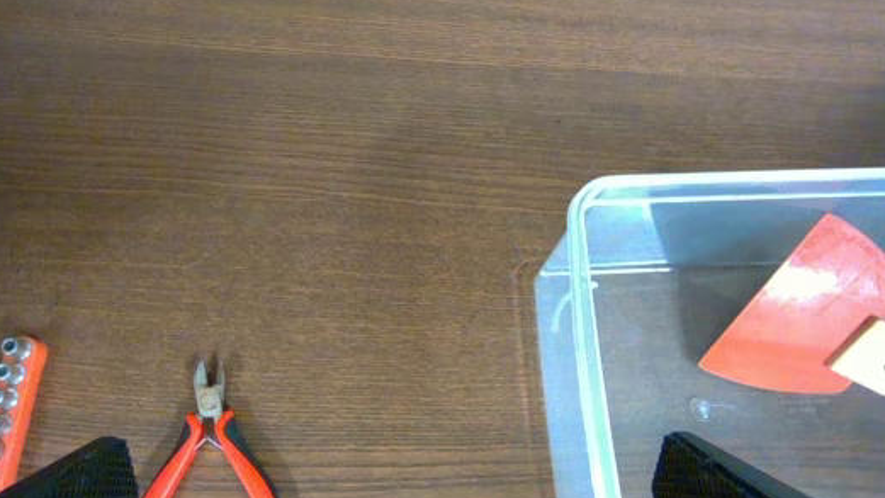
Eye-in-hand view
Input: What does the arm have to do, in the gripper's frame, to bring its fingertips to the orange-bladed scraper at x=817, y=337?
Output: It's 0.217 m to the right, 0.083 m down and 0.169 m forward in the gripper's frame.
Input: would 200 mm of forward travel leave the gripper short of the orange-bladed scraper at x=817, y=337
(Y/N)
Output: N.
